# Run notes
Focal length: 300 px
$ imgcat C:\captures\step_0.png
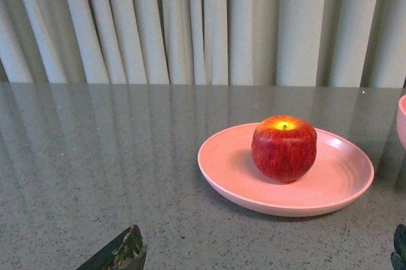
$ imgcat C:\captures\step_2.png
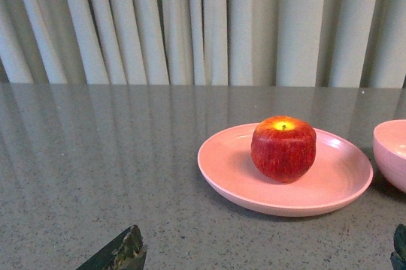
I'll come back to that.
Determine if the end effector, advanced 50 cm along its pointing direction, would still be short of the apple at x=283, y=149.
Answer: No
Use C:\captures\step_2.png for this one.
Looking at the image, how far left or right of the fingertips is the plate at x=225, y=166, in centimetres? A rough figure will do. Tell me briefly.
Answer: Approximately 2 cm left.
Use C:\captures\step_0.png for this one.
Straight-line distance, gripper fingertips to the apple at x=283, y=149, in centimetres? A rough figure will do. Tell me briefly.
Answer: It measures 21 cm.
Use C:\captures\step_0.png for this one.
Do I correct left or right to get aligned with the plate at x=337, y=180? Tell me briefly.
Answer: right
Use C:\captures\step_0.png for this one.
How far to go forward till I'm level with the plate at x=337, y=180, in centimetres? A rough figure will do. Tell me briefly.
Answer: Around 21 cm to go.
